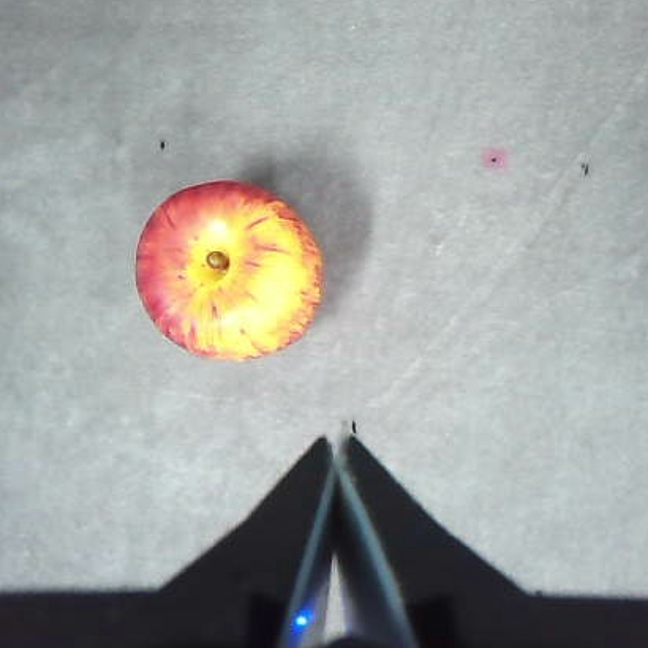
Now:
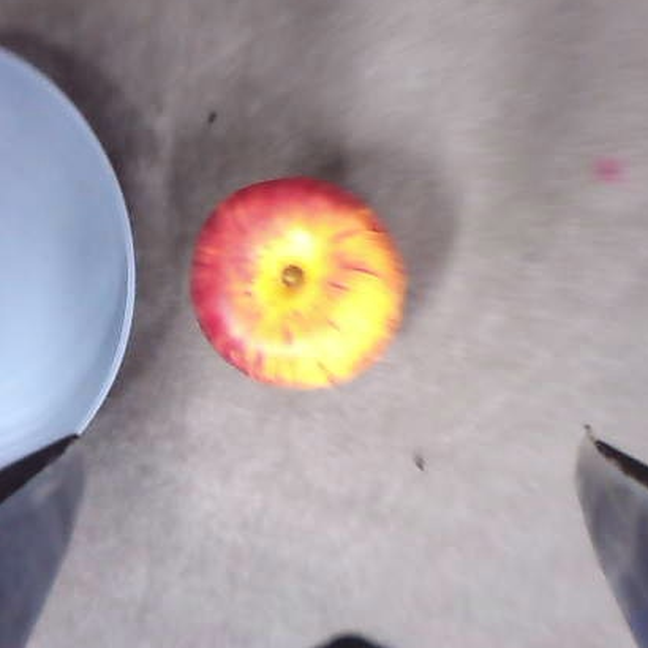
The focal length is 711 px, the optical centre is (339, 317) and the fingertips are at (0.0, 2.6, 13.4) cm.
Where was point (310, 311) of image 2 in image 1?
[231, 286]
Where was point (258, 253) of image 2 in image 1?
[188, 243]
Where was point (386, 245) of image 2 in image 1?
[296, 230]
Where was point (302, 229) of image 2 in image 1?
[223, 220]
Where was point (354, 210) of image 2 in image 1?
[267, 203]
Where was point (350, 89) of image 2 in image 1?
[276, 109]
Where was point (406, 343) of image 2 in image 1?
[336, 323]
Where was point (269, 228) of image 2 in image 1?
[195, 221]
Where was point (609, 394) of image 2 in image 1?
[507, 351]
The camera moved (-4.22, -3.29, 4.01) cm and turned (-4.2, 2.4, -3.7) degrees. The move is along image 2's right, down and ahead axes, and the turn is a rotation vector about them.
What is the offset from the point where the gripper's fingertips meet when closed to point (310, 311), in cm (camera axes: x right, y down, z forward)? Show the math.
In image 1: (231, 286)
Lens distortion: small
Corrected for the turn = (231, 286) rotated by (4.2, -2.4, 3.7) degrees = (204, 225)
Shift in x = 204 - 310 = -106 px
Pixels from centre = 204 - 339 = -135 px
Depth = (focal length * move right - pixels from centre * move ahead) / shift = (711 * (-4.22) - (-135) * 4.01) / (-106) = (-3000.42 - (-541.35)) / (-106) = -2459.07 / (-106) = 23.2 cm
Right of the camera = (x - centre x) * depth / focal length = (310 - 339) * 23.2 / 711 = -0.9 cm
Down from the camera = (y - centre y) * depth / focal length = (311 - 317) * 23.2 / 711 = -0.2 cm
From the fingertips = (right, down, depth) - fingertips = (-0.9, -0.2, 23.2) - (0.0, 2.6, 13.4) = (-0.9, -2.8, 9.8) cm
Between the fingers? no
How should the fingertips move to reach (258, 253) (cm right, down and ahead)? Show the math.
In image 1: (188, 243)
Lens distortion: small
Corrected for the turn = (188, 243) rotated by (4.2, -2.4, 3.7) degrees = (162, 178)
Shift in x = 162 - 258 = -96 px
Pixels from centre = 162 - 339 = -177 px
Depth = (focal length * move right - pixels from centre * move ahead) / shift = (711 * (-4.22) - (-177) * 4.01) / (-96) = (-3000.42 - (-709.77)) / (-96) = -2290.65 / (-96) = 23.9 cm
Right of the camera = (x - centre x) * depth / focal length = (258 - 339) * 23.9 / 711 = -2.7 cm
Down from the camera = (y - centre y) * depth / focal length = (253 - 317) * 23.9 / 711 = -2.2 cm
From the fingertips = (right, down, depth) - fingertips = (-2.7, -2.2, 23.9) - (0.0, 2.6, 13.4) = (-2.7, -4.8, 10.5) cm
Between the fingers? no
